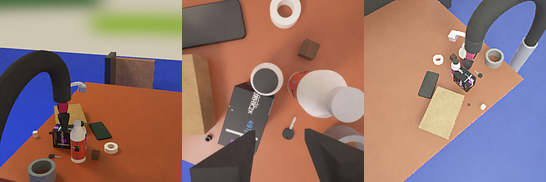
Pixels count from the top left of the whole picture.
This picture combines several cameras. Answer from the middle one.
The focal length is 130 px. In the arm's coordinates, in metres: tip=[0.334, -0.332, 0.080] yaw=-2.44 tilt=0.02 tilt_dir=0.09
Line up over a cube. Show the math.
Cube: at (308, 49)
Where the gripper would land: (276, 108)
Offset right in the image ≈ 0.062 m
Offset up in the image ≈ 0.120 m
Image right, in the arm's axes = (cos(yaw), sin(yaw)) = (cos(-2.44), sin(-2.44)) = (-0.764, -0.645)
Image up, in the arm's axes = (-sin(yaw), cos(yaw)) = (0.645, -0.764)
Move = offset right · image right + offset up · image up = 0.062 · (-0.764, -0.645) + 0.120 · (0.645, -0.764) = (0.030, -0.132) m
Target = tip + move = (0.334, -0.332) + (0.030, -0.132) = (0.364, -0.464) m
Length of the move = √(0.030² + (-0.132)²) = 0.135 m
Lined up to begin with (within 0.02 m)? 0.135 ≥ 0.02, so no
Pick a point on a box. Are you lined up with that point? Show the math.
Box: at (246, 114)
Where the gripper would land: (276, 108)
Offset right in the image ≈ -0.050 m
Offset up in the image ≈ 0.016 m (measured parallel to the ground, though from here the point appears below the landing spot)
Image right, in the arm's axes = (cos(yaw), sin(yaw)) = (cos(-2.44), sin(-2.44)) = (-0.764, -0.645)
Image up, in the arm's axes = (-sin(yaw), cos(yaw)) = (0.645, -0.764)
Move = offset right · image right + offset up · image up = -0.050 · (-0.764, -0.645) + 0.016 · (0.645, -0.764) = (0.049, 0.020) m
Target = tip + move = (0.334, -0.332) + (0.049, 0.020) = (0.383, -0.312) m
Length of the move = √(0.049² + 0.020²) = 0.053 m
Lined up (within 0.02 m)? 0.053 ≥ 0.02, so no
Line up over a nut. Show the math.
Nut: at (207, 139)
Where the gripper would land: (276, 108)
Offset right in the image ≈ -0.161 m
Offset up in the image ≈ -0.068 m
Image right, in the arm's axes = (cos(yaw), sin(yaw)) = (cos(-2.44), sin(-2.44)) = (-0.764, -0.645)
Image up, in the arm's axes = (-sin(yaw), cos(yaw)) = (0.645, -0.764)
Move = offset right · image right + offset up · image up = -0.161 · (-0.764, -0.645) + (-0.068) · (0.645, -0.764) = (0.079, 0.156) m
Target = tip + move = (0.334, -0.332) + (0.079, 0.156) = (0.413, -0.176) m
Length of the move = √(0.079² + 0.156²) = 0.175 m
Lined up to begin with (within 0.02 m)? 0.175 ≥ 0.02, so no
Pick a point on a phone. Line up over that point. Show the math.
Phone: at (212, 23)
Where the gripper would land: (276, 108)
Offset right in the image ≈ -0.124 m
Offset up in the image ≈ 0.178 m
Image right, in the arm's axes = (cos(yaw), sin(yaw)) = (cos(-2.44), sin(-2.44)) = (-0.764, -0.645)
Image up, in the arm's axes = (-sin(yaw), cos(yaw)) = (0.645, -0.764)
Move = offset right · image right + offset up · image up = -0.124 · (-0.764, -0.645) + 0.178 · (0.645, -0.764) = (0.210, -0.056) m
Target = tip + move = (0.334, -0.332) + (0.210, -0.056) = (0.544, -0.388) m
Length of the move = √(0.210² + (-0.056)²) = 0.217 m
Lined up to begin with (within 0.02 m)? 0.217 ≥ 0.02, so no
